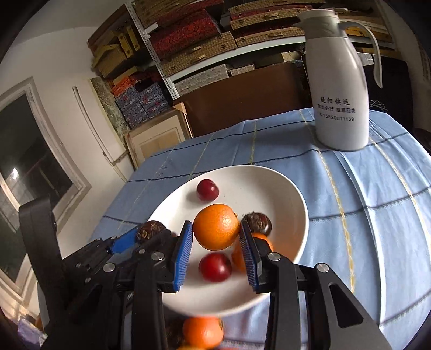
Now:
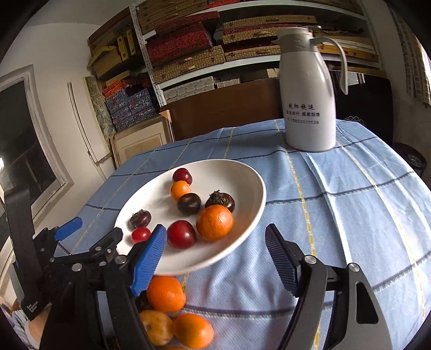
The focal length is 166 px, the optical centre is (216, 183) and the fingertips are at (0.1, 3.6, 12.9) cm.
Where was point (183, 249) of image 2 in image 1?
[218, 282]
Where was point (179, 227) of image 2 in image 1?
[213, 261]
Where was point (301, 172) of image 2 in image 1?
[338, 179]
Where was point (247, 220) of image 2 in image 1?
[291, 245]
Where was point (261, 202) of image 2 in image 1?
[305, 224]
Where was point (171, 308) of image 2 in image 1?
[209, 344]
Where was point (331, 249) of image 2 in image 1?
[369, 276]
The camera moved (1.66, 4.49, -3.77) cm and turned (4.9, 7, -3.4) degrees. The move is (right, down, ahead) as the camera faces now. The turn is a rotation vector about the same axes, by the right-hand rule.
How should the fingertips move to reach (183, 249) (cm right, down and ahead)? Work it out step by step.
Match in image 1: (218, 282)
Lens distortion: too large to triangulate
Depth by eye ≈ 19.5 cm
Right of the camera ≈ -4.3 cm
Down from the camera ≈ 8.3 cm
Offset = (right, down, depth) - fingertips = (-4.3, 8.3, 19.5) - (0.1, 3.6, 12.9) = (-4.4, 4.7, 6.6) cm
Between the fingers? no
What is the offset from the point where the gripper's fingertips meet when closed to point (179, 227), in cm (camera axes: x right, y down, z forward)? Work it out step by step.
Match in image 1: (213, 261)
Lens distortion: too large to triangulate
Depth by eye ≈ 19.5 cm
Right of the camera ≈ -4.5 cm
Down from the camera ≈ 5.4 cm
Offset = (right, down, depth) - fingertips = (-4.5, 5.4, 19.5) - (0.1, 3.6, 12.9) = (-4.6, 1.8, 6.6) cm
Between the fingers? no
